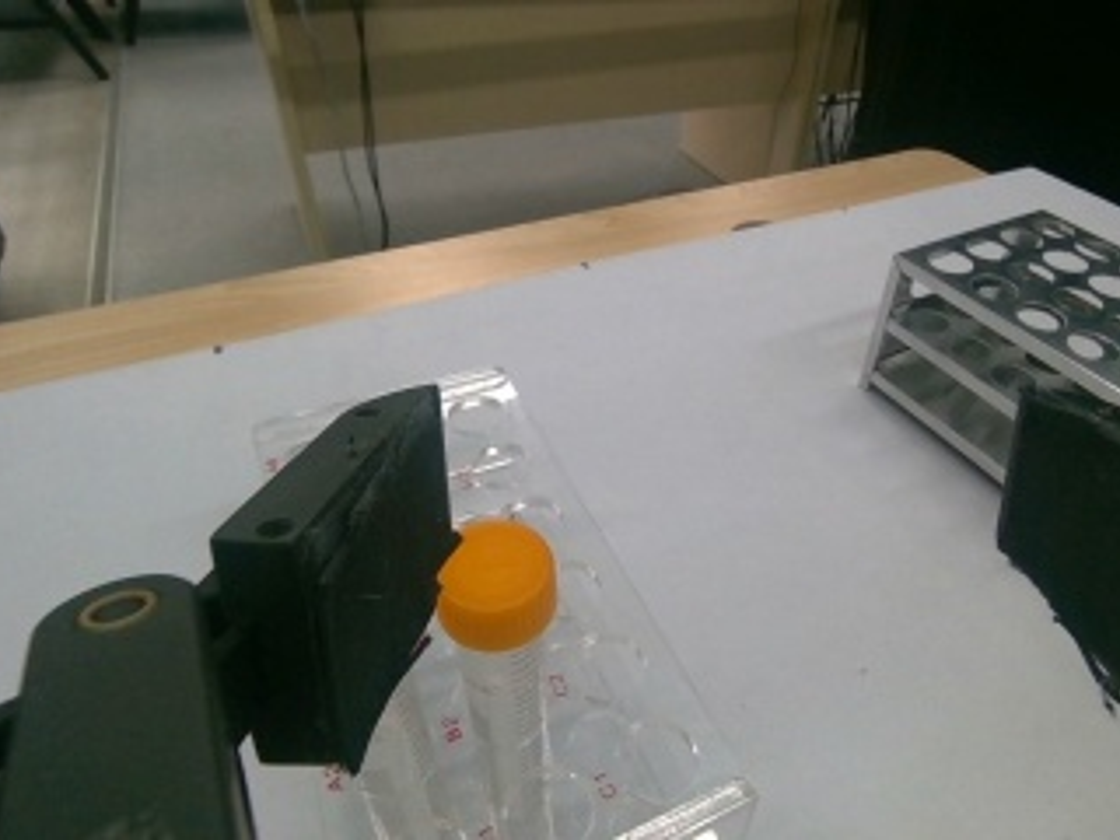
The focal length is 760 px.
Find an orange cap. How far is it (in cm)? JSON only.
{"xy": [495, 603], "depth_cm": 12.4}
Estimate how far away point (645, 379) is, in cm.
36.9
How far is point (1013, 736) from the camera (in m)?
0.24
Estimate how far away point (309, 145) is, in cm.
143.3
